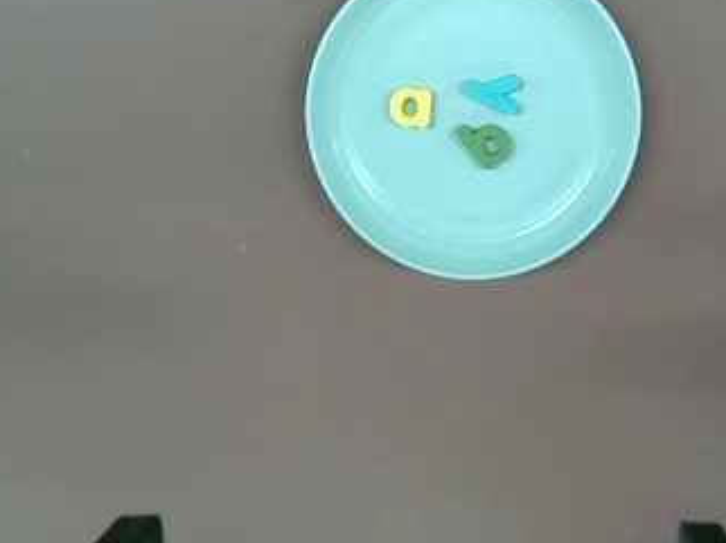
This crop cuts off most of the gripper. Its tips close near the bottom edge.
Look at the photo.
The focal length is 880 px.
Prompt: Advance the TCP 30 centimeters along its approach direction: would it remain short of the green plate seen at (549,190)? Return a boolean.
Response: true

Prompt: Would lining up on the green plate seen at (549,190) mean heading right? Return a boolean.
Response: true

